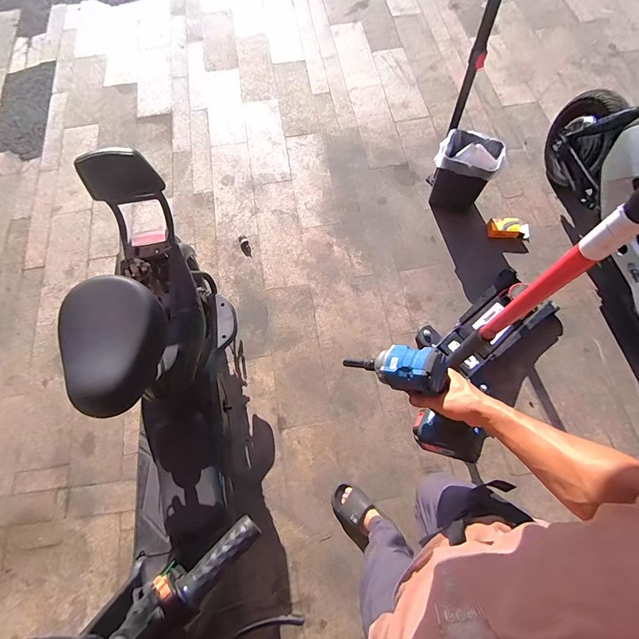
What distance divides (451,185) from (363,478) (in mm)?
1244

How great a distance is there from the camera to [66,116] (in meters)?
1.905

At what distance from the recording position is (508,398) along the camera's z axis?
51.30 inches

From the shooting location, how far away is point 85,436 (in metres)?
1.314

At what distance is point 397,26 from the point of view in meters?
2.029

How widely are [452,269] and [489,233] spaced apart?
231mm

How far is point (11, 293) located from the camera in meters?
1.548

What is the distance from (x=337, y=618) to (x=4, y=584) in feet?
3.419

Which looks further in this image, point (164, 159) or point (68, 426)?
point (164, 159)

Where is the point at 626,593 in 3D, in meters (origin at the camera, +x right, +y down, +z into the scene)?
(0.177, 0.157, 0.209)

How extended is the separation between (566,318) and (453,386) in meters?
1.187

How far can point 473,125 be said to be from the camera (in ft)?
5.889

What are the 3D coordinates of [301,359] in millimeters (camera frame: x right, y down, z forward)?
(-72, 156, 1430)

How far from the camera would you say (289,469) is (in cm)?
128.7

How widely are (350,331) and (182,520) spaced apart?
84.8 centimetres

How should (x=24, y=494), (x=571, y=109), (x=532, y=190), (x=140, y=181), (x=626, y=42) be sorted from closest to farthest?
1. (x=140, y=181)
2. (x=24, y=494)
3. (x=571, y=109)
4. (x=532, y=190)
5. (x=626, y=42)

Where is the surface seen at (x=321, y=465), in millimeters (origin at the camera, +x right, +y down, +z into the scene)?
(7, 517, 1283)

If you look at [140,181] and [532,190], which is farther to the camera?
[532,190]

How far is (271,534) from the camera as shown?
1201mm

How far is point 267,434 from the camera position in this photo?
133.2 cm

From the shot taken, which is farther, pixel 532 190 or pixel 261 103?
pixel 261 103

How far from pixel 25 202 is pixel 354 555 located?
2.054m

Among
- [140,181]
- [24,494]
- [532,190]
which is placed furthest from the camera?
[532,190]
